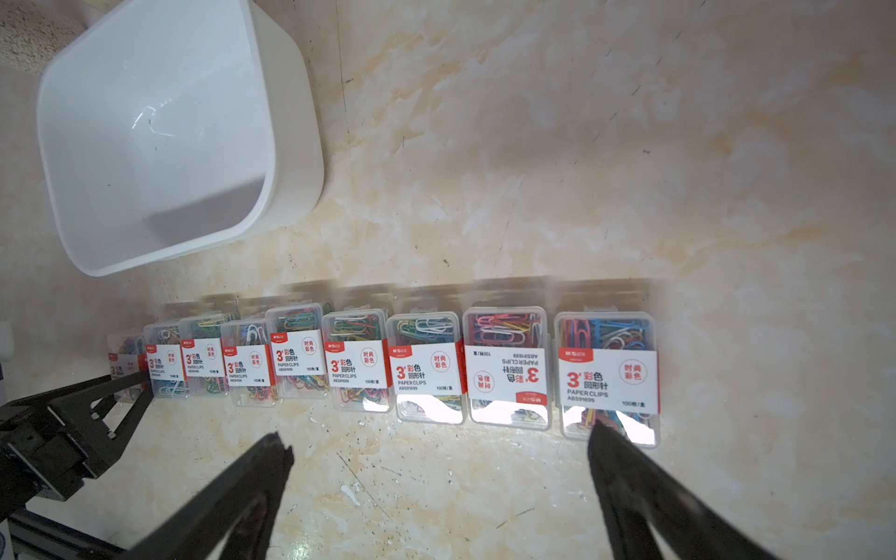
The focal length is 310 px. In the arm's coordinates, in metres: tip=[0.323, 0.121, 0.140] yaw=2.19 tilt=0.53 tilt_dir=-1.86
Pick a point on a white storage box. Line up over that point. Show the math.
White storage box: pixel (290, 145)
Where the gripper would land: (497, 352)
Error right in the picture ≈ -0.132 m
Error up in the picture ≈ 0.121 m
Picture right, in the arm's axes = (cos(yaw), sin(yaw)) = (cos(2.19), sin(2.19)) = (-0.580, 0.814)
Picture up, in the arm's axes = (-sin(yaw), cos(yaw)) = (-0.814, -0.580)
Move = error right × picture right + error up × picture up = -0.132 × (-0.580, 0.814) + 0.121 × (-0.814, -0.580) = (-0.022, -0.178) m
Target = tip + move = (0.323, 0.121) + (-0.022, -0.178) = (0.301, -0.057) m
Distance to move = √((-0.022)² + (-0.178)²) = 0.179 m
Lined up before the move (within 0.02 m)? 0.179 ≥ 0.02, so no
